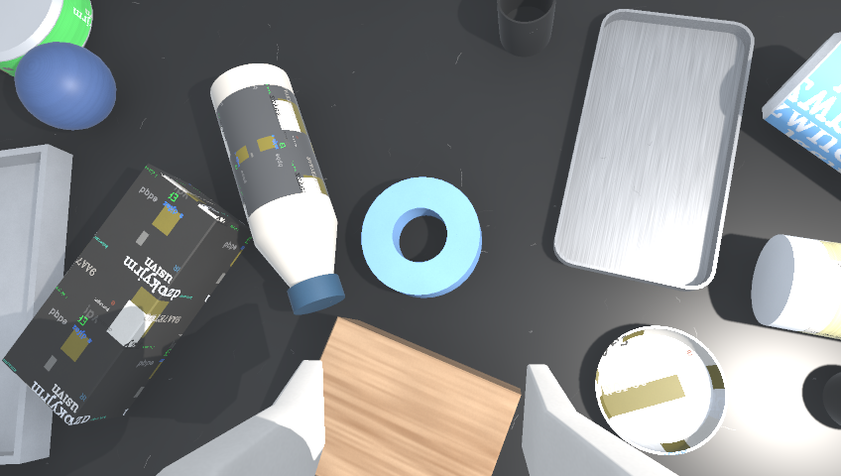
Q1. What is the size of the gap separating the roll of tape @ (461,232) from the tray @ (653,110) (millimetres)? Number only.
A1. 41

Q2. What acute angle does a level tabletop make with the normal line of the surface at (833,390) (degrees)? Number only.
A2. 2

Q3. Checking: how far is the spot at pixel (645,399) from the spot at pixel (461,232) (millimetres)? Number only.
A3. 132

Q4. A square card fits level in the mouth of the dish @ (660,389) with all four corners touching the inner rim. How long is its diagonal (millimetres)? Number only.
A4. 62

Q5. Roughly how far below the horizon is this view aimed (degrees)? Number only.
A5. 75

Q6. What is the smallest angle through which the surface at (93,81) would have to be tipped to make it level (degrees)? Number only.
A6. 75

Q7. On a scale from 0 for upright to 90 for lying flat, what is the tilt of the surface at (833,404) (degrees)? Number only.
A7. 2

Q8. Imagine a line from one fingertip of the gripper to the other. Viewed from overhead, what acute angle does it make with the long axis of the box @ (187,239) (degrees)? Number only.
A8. 56

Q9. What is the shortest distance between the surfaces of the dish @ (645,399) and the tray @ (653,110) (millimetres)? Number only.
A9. 22

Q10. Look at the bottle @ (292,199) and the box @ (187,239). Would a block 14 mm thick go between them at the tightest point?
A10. No.

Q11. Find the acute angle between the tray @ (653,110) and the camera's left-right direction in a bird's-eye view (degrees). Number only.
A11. 76

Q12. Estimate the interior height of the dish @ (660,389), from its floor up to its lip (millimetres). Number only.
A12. 9

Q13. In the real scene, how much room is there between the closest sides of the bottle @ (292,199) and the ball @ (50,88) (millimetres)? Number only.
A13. 81

